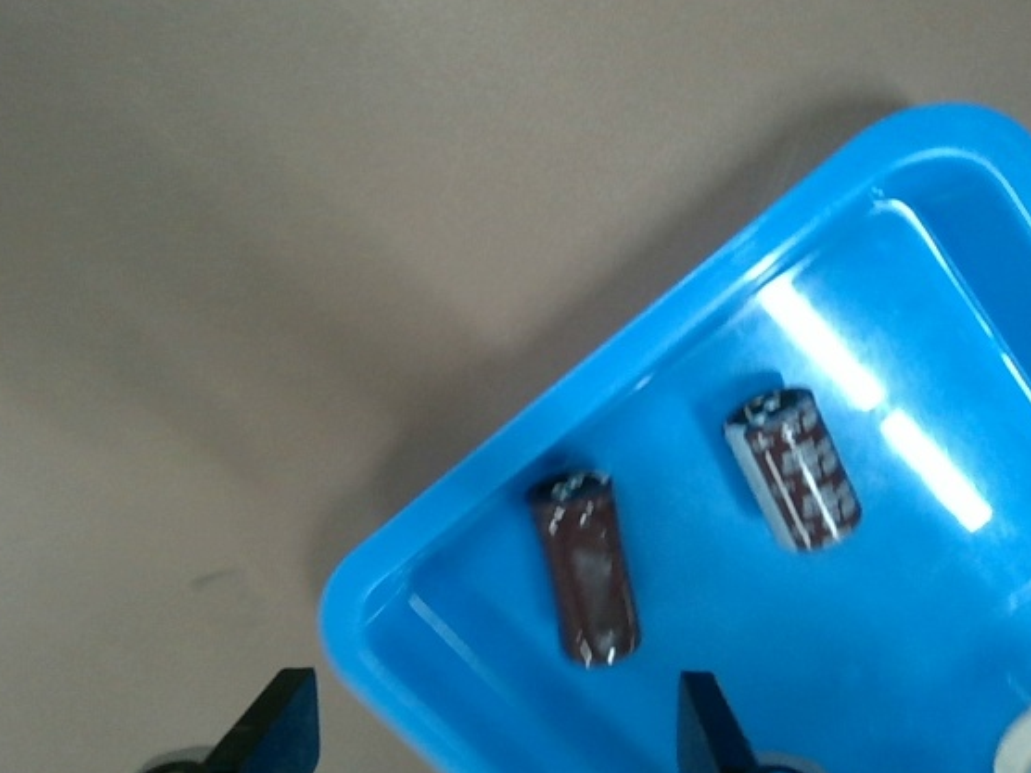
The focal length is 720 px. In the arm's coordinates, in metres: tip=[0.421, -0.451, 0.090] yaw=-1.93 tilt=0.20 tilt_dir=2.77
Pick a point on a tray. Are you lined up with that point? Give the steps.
Tray: pixel (929, 286)
Spot straight below the gripper: (513, 547)
Gap right in the picture ≈ 0.134 m
Gap up in the picture ≈ 0.089 m
Picture right, in the arm's axes = (cos(yaw), sin(yaw)) = (cos(-1.93), sin(-1.93)) = (-0.352, -0.936)
Picture up, in the arm's axes = (-sin(yaw), cos(yaw)) = (0.936, -0.352)
Move = gap right × picture right + gap up × picture up = 0.134 × (-0.352, -0.936) + 0.089 × (0.936, -0.352) = (0.036, -0.157) m
New position = tip + move = (0.421, -0.451) + (0.036, -0.157) = (0.457, -0.608) m
Distance to move = √(0.036² + (-0.157)²) = 0.161 m
Lined up (within 0.02 m)? 0.161 ≥ 0.02, so no
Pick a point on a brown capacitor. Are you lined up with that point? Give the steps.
Brown capacitor: pixel (575, 512)
Spot straight below the gripper: (513, 547)
Gap right in the picture ≈ 0.021 m
Gap up in the picture ≈ 0.023 m
Picture right, in the arm's axes = (cos(yaw), sin(yaw)) = (cos(-1.93), sin(-1.93)) = (-0.352, -0.936)
Picture up, in the arm's axes = (-sin(yaw), cos(yaw)) = (0.936, -0.352)
Move = gap right × picture right + gap up × picture up = 0.021 × (-0.352, -0.936) + 0.023 × (0.936, -0.352) = (0.014, -0.028) m
New position = tip + move = (0.421, -0.451) + (0.014, -0.028) = (0.435, -0.479) m
Distance to move = √(0.014² + (-0.028)²) = 0.031 m
Lined up (within 0.02 m)? 0.031 ≥ 0.02, so no
